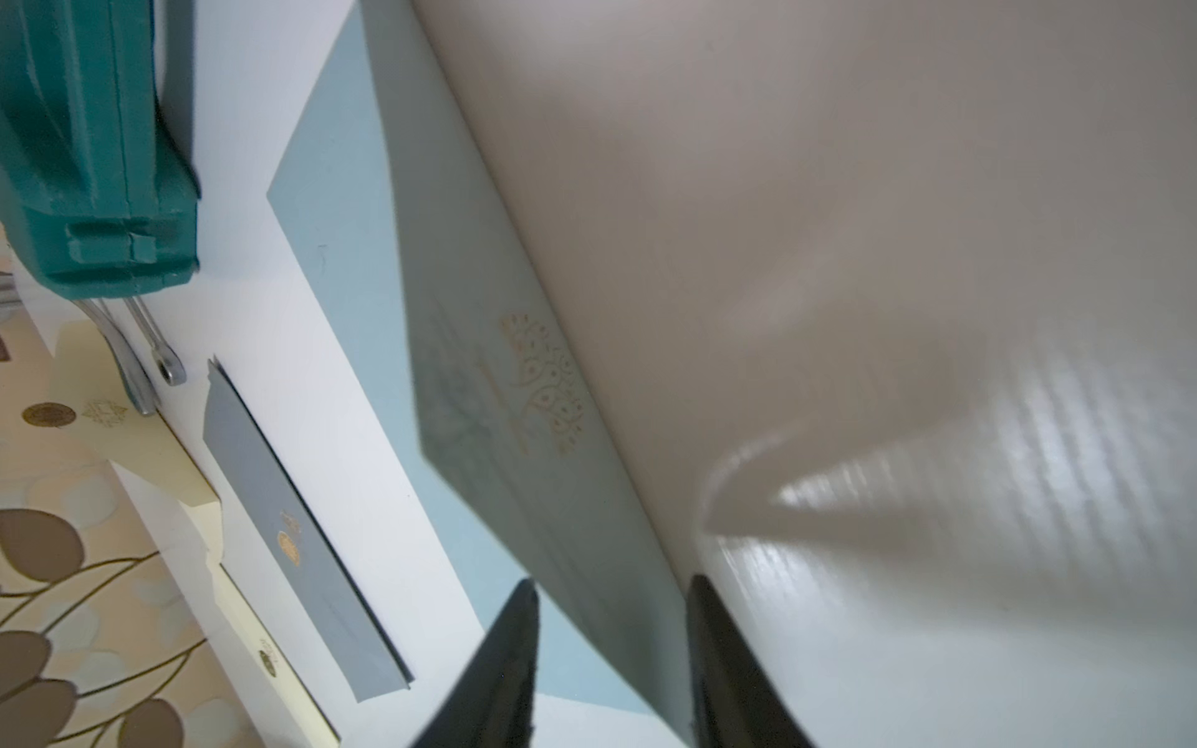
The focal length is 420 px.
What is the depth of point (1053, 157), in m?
0.06
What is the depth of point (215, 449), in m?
0.31
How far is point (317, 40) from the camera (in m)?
0.14
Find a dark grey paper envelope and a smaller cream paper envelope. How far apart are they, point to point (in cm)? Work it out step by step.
Dark grey paper envelope: at (363, 652), depth ≈ 27.3 cm
Smaller cream paper envelope: at (134, 440), depth ≈ 34.5 cm
Difference in the image plane ≈ 25.9 cm
Depth difference = 34.5 - 27.3 = 7.2 cm
Total distance = sqrt(difference in the image plane^2 + depth difference^2) = sqrt(25.9^2 + 7.2^2) = 26.9 cm
